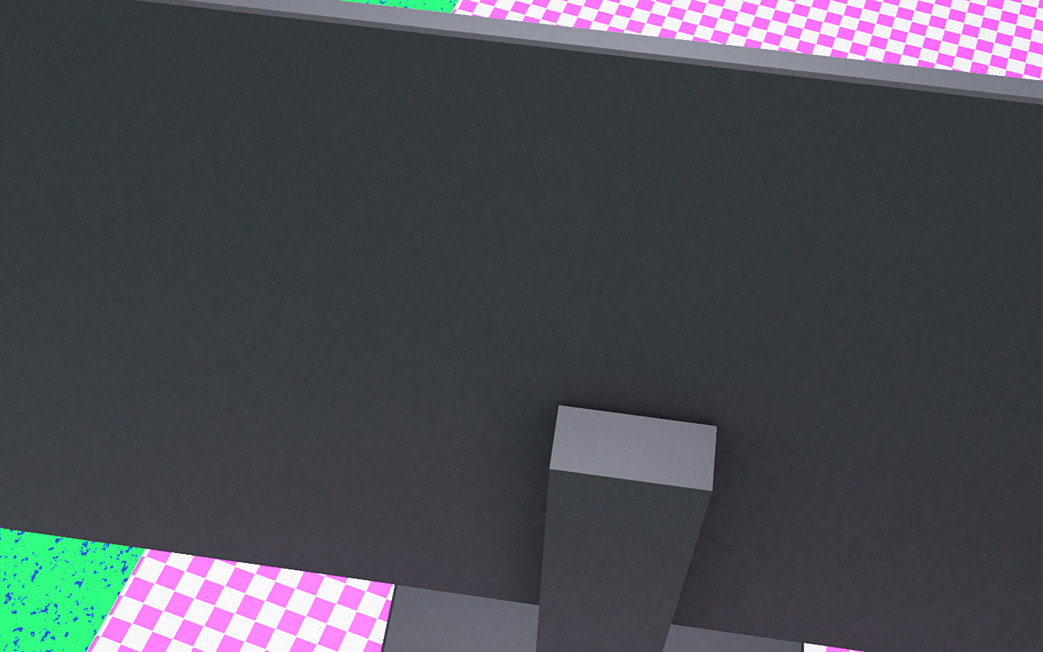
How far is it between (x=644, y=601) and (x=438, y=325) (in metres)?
0.167

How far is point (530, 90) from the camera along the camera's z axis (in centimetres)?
33.1

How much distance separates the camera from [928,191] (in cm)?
34.1

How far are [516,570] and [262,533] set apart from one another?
116 mm

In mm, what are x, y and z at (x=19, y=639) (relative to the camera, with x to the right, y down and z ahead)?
(-633, 395, 1652)

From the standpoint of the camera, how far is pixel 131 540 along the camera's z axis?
62.3 cm

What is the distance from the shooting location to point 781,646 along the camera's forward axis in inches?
27.14

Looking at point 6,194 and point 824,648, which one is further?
point 824,648

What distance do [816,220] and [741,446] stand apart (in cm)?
13.0

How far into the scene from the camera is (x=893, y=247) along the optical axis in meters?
0.362

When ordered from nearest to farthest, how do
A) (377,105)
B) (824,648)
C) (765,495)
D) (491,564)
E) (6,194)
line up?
(377,105), (6,194), (765,495), (491,564), (824,648)

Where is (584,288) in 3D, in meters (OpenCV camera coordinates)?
(0.019, -0.012, 0.399)

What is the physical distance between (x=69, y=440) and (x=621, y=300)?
0.264 metres

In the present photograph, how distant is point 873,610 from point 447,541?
186 mm

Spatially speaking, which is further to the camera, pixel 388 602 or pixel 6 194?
pixel 388 602

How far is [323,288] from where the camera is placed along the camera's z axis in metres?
0.419

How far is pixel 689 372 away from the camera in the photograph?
1.408 ft

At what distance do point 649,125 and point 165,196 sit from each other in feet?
0.491

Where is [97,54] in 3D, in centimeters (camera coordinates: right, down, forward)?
(-11.1, -7.1, 34.3)

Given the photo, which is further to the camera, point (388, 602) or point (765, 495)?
point (388, 602)

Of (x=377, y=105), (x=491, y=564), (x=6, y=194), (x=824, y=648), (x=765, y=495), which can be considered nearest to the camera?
(x=377, y=105)

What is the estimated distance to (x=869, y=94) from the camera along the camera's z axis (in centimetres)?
31.5

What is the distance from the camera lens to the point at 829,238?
362 mm
